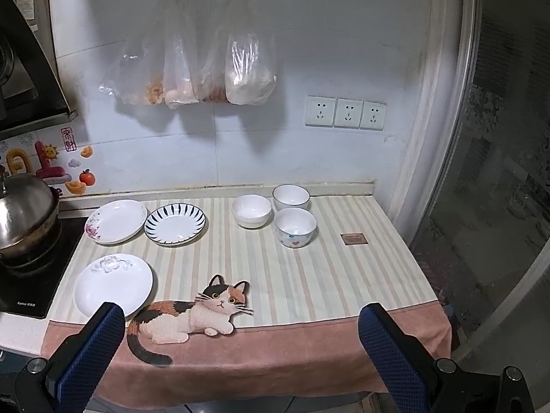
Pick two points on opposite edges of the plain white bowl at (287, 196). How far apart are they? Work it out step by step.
Physical span: about 11.5 cm
Endpoints: (273, 198), (309, 195)
Apparent span = sqrt((309 - 273)^2 + (198 - 195)^2) = 36 px
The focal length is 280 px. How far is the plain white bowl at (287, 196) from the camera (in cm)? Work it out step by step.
Depth = focal length * physical span / apparent span = 280 * 11.5 / 36 = 89.4 cm
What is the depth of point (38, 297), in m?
0.597
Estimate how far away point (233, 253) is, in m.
0.751
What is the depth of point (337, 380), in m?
0.568
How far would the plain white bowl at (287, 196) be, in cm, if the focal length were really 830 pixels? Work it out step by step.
Depth = focal length * physical span / apparent span = 830 * 11.5 / 36 = 265.1 cm
